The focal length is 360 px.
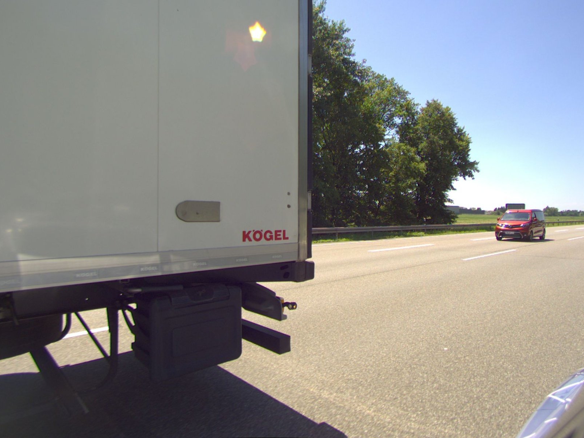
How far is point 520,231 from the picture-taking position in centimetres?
2323

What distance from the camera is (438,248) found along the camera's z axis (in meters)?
16.2

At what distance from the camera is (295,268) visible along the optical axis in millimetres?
10017

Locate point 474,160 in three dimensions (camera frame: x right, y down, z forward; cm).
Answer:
(2309, -712, 4752)

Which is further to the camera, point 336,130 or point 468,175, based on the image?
point 468,175

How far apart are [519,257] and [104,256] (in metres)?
14.7

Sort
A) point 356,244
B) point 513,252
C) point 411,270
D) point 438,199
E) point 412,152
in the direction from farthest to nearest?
point 438,199 → point 412,152 → point 356,244 → point 513,252 → point 411,270

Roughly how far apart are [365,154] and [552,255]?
69.1 ft

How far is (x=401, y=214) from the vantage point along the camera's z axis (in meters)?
39.5

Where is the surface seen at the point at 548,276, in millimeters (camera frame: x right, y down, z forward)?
(6186, 1325, 9183)

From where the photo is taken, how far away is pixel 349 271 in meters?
9.60

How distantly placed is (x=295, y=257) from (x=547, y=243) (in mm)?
14756

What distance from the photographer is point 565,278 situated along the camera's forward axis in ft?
29.1

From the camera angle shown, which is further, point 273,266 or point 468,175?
point 468,175

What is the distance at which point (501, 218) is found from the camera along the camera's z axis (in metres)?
24.3

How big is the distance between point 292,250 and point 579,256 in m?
10.3

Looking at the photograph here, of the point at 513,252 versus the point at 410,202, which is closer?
the point at 513,252

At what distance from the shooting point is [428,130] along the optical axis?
1794 inches

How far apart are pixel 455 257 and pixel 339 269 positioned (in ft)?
17.5

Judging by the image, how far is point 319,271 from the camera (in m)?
9.60

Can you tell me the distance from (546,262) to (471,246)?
5769mm

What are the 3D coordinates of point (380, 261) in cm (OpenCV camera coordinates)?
(278, 129, 1160)

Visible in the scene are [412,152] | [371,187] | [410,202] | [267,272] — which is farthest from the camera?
[410,202]
